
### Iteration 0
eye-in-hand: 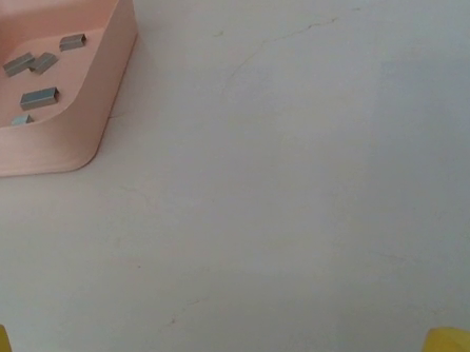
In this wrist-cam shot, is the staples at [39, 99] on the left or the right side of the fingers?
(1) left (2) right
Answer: 1

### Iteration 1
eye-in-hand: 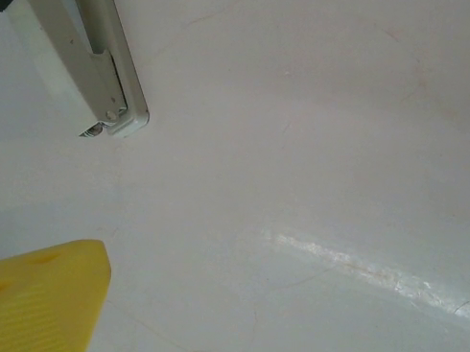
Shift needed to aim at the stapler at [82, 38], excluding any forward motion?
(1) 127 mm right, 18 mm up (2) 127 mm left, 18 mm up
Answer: 2

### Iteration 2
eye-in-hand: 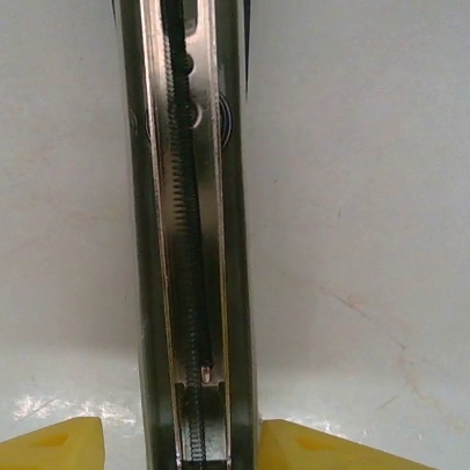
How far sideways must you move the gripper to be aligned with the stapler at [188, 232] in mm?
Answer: 1 mm right
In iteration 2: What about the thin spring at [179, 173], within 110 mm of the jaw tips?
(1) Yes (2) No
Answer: 1

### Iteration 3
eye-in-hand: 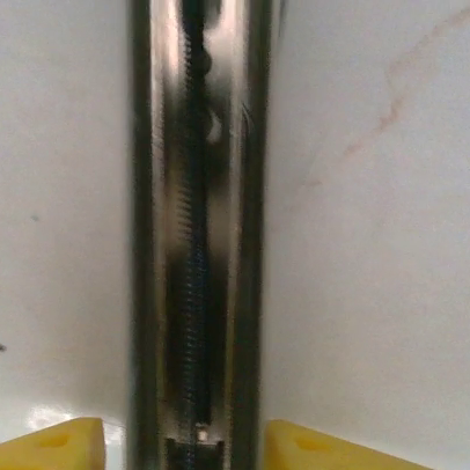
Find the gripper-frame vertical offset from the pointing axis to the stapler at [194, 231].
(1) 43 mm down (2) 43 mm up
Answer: 2
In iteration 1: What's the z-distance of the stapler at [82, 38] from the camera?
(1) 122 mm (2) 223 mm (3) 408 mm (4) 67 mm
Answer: 2
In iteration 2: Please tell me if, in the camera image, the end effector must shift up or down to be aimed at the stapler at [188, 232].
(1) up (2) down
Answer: 1
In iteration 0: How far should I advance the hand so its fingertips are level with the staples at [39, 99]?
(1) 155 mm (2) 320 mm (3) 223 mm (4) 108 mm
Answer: 3
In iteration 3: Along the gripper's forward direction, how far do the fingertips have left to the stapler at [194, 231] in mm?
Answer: 9 mm
